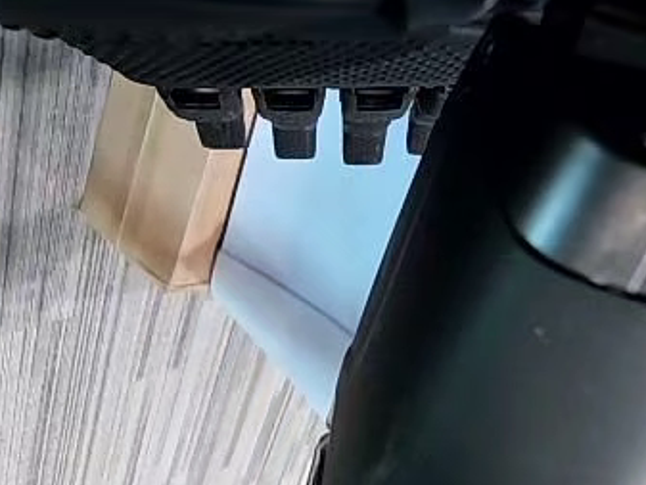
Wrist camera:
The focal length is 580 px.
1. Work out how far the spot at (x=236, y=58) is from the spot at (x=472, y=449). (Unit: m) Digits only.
0.061
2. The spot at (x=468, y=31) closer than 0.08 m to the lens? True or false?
True.
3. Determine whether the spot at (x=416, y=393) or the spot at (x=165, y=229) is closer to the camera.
spot at (x=416, y=393)
